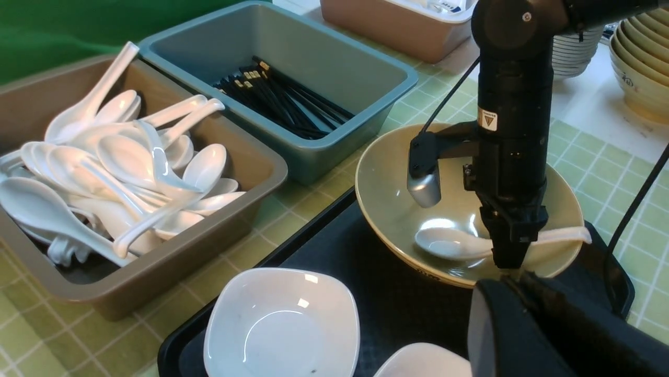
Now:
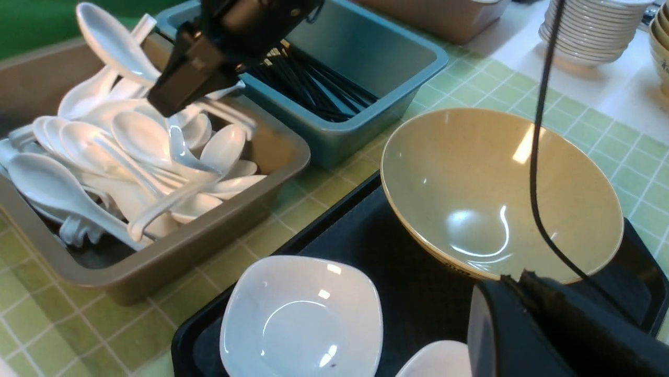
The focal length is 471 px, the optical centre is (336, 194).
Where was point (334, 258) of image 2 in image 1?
[312, 269]
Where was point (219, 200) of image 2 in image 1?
[201, 216]
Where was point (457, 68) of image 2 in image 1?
[429, 85]
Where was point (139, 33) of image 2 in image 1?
[122, 60]
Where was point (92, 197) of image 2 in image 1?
[79, 218]
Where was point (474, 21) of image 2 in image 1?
[445, 41]
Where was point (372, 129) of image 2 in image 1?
[349, 145]
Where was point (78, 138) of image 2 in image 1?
[64, 162]
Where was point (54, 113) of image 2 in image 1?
[41, 138]
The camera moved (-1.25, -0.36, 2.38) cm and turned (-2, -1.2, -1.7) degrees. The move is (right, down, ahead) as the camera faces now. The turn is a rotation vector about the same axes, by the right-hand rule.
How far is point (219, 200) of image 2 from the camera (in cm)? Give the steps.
Same point in image 1: (201, 216)
Lens distortion: small
Corrected for the turn = (201, 216) rotated by (2, 1.2, 1.7) degrees = (211, 196)
Shift in x = 211 - 219 = -8 px, too small to triangulate
Depth by eye ≈ 42.7 cm
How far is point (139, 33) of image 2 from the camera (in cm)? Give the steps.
Same point in image 1: (122, 60)
Lens distortion: small
Corrected for the turn = (122, 60) rotated by (2, 1.2, 1.7) degrees = (136, 37)
Shift in y = 37 - 33 = 4 px, too small to triangulate
Depth by eye ≈ 56.3 cm
